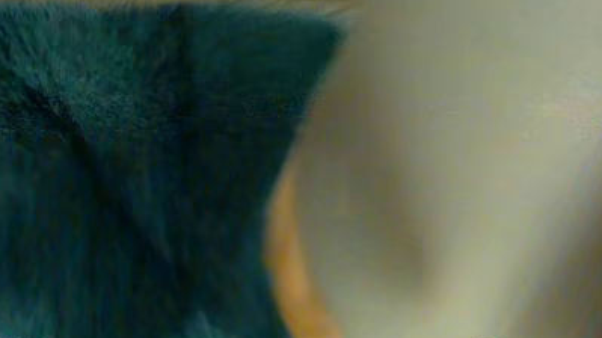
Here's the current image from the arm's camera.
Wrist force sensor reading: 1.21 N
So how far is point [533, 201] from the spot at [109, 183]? ~3.6 inches
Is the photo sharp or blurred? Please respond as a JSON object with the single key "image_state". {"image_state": "blurred"}
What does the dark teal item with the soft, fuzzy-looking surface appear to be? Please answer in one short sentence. It appears to be a piece of plush fabric, such as a towel or blanket.
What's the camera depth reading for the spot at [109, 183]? ~3.7 inches
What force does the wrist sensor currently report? It reports 1.21 N.
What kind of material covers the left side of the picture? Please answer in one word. Fabric
